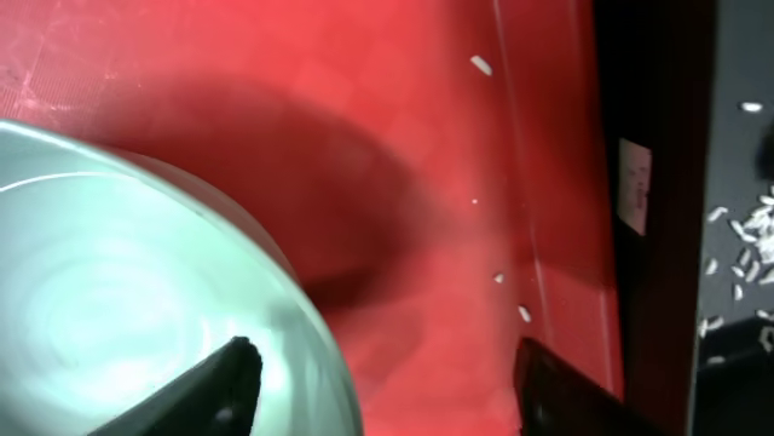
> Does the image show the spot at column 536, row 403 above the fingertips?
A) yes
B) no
B)
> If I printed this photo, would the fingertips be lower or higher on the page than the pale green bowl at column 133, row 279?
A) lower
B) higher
A)
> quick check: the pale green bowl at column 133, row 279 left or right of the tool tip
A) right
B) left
B)
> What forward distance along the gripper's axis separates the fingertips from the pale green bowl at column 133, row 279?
0.010 metres
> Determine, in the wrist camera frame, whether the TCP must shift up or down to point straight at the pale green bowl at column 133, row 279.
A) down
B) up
B)
